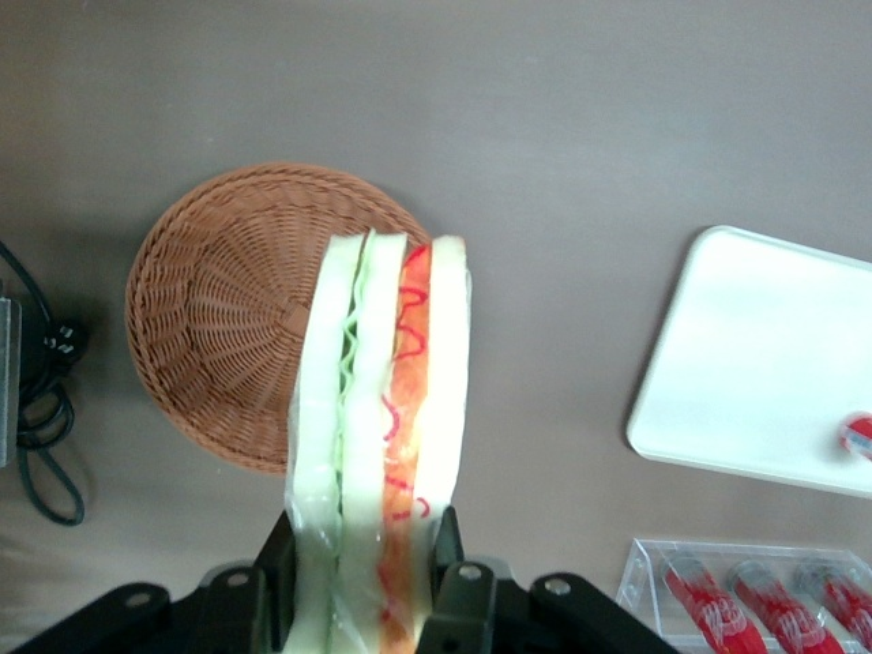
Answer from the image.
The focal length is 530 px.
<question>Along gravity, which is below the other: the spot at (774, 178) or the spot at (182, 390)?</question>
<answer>spot at (774, 178)</answer>
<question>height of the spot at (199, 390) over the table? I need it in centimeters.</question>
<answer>2.6</answer>
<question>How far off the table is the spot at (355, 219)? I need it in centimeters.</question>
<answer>1.7</answer>
